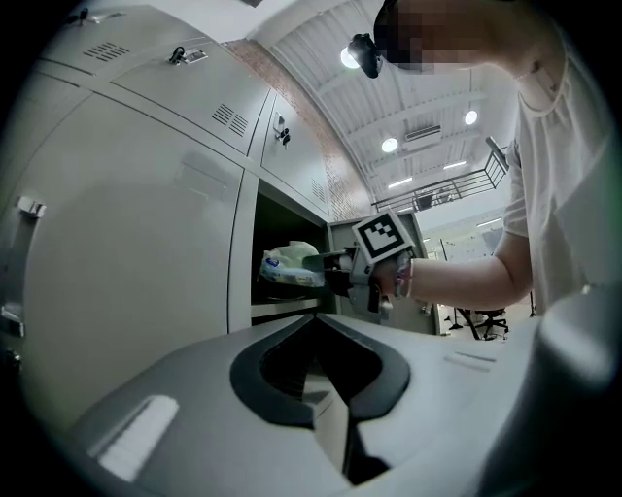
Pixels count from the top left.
Estimate the camera's range to the packet @ <290, 265>. (in cm)
Answer:
Approx. 29.9 centimeters
Please report the distance between the lens and pixel <401, 130>. (in cm)
Answer:
Approx. 323.4 centimeters
Is pixel <371, 117> farther from the camera than pixel <223, 219>? Return a boolean.
Answer:
True
I want to know how far pixel <247, 144> is from the camera. (in cm)
Answer:
Approx. 22.4 centimeters
Estimate the distance between the camera and pixel <384, 305>. (in cm)
Answer:
Approx. 23.3 centimeters
Tell me the distance from the viewpoint to pixel <435, 310>. (in cm)
Answer:
Approx. 28.3 centimeters
Let me know the depth of pixel <199, 234>. (in cm)
Answer:
Approx. 13.7 centimeters
